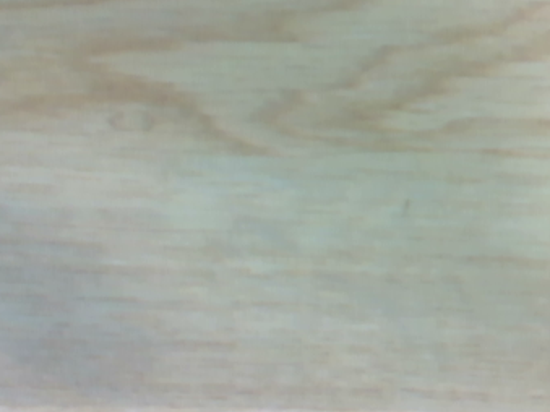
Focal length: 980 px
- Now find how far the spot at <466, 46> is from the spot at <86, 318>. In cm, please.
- 9.5 cm
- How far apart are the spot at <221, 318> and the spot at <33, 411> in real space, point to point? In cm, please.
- 4.2 cm
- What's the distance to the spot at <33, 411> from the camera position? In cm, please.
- 20.6 cm
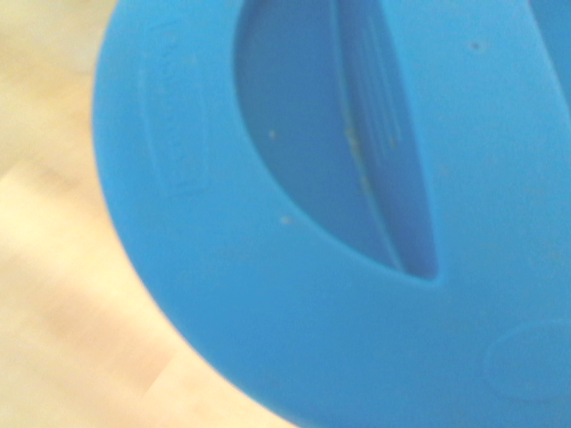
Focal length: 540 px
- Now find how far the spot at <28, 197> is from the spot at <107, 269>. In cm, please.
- 8.8 cm
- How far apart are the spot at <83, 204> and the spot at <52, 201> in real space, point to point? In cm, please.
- 2.5 cm
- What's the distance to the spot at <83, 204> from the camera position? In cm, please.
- 45.2 cm
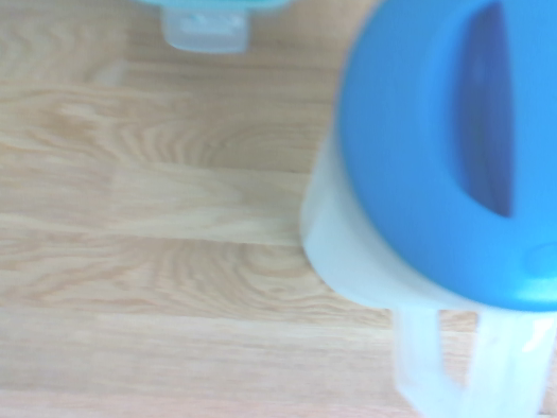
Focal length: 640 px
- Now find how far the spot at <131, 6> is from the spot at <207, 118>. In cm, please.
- 9.6 cm
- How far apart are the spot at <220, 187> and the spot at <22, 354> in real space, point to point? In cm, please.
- 16.5 cm
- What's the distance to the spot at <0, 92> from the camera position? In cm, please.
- 44.4 cm
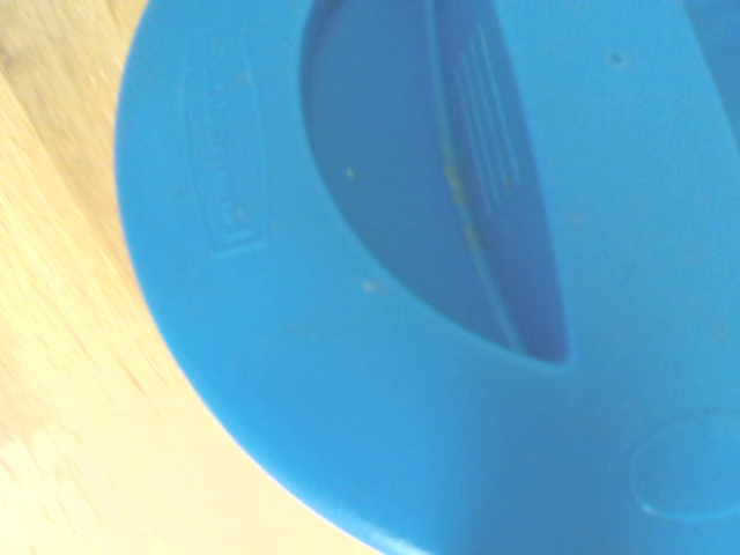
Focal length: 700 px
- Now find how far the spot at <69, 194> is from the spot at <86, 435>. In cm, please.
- 12.5 cm
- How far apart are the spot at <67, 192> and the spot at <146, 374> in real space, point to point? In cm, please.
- 9.7 cm
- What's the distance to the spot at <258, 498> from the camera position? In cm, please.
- 39.3 cm
